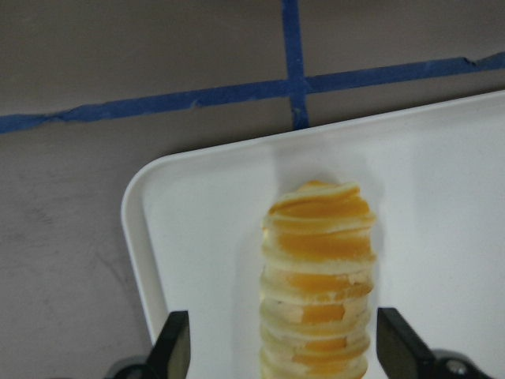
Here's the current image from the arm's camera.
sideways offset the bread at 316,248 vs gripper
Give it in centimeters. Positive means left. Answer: -2.1
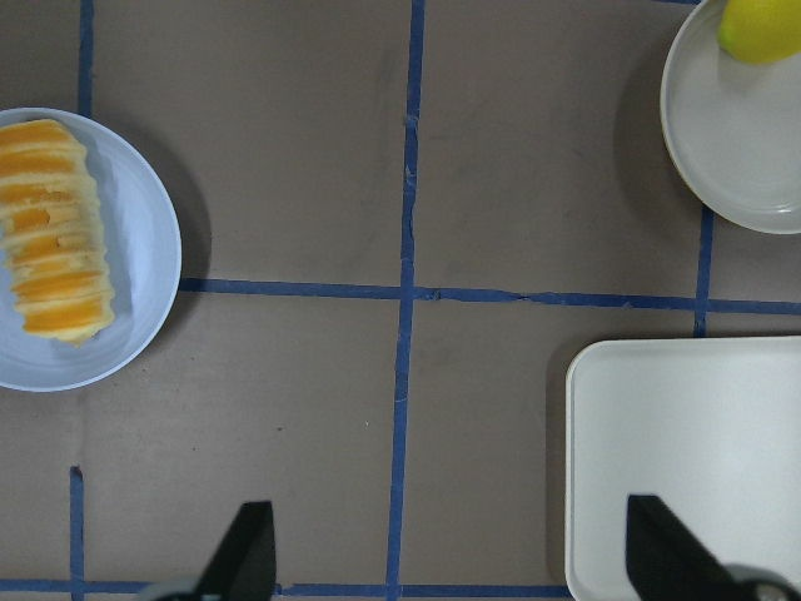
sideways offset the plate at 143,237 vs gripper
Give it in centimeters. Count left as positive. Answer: +20.9
